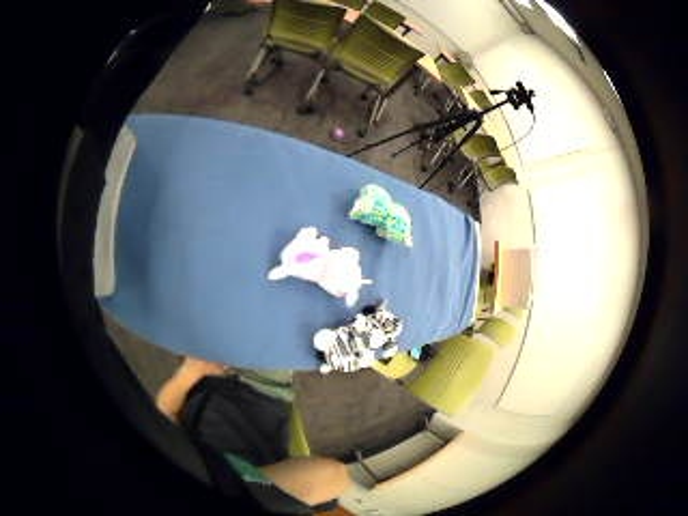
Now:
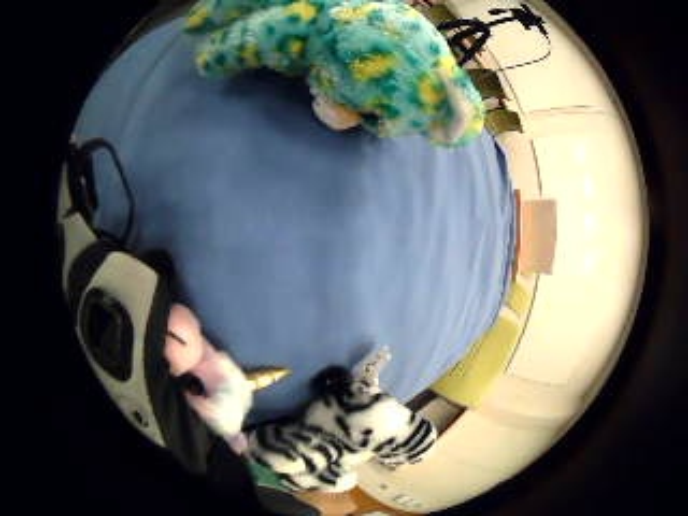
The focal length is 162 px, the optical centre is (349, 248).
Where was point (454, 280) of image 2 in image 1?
[417, 289]
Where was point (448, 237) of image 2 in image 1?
[413, 272]
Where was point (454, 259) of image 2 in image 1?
[417, 280]
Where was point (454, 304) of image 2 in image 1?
[418, 301]
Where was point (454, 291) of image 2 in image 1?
[418, 294]
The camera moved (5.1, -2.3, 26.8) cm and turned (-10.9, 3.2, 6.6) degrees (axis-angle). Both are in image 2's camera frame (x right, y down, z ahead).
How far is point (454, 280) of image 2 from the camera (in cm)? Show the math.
In image 1: (417, 289)
Lens distortion: too large to triangulate
Depth ≈ 15.2 cm
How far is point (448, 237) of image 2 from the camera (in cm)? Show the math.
In image 1: (413, 272)
Lens distortion: too large to triangulate
Depth ≈ 13.4 cm
